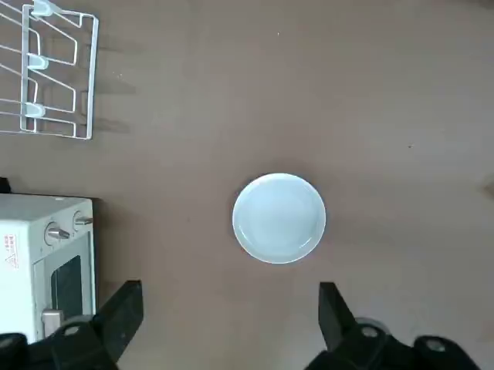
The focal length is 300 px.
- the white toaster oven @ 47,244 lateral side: Left
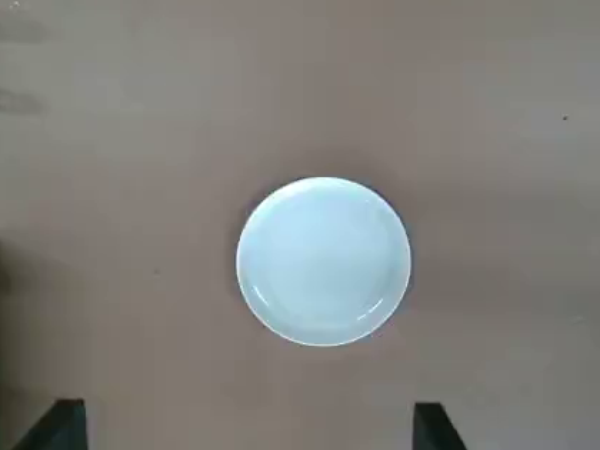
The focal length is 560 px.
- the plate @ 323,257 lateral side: Right
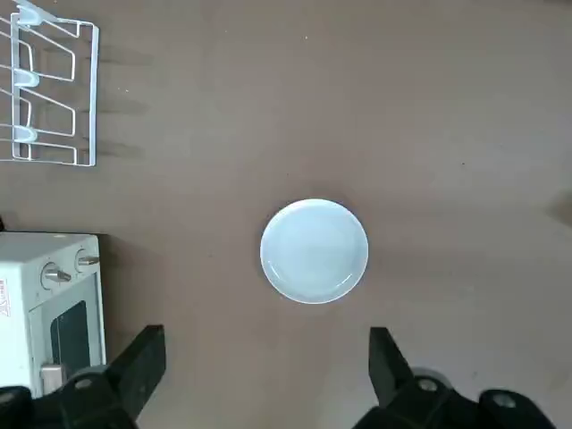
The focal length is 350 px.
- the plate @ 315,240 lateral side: Right
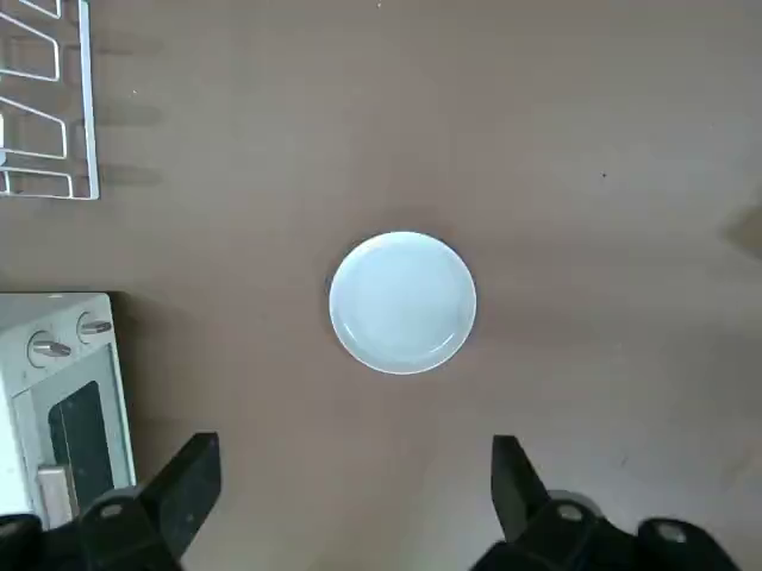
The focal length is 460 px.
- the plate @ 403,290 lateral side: Right
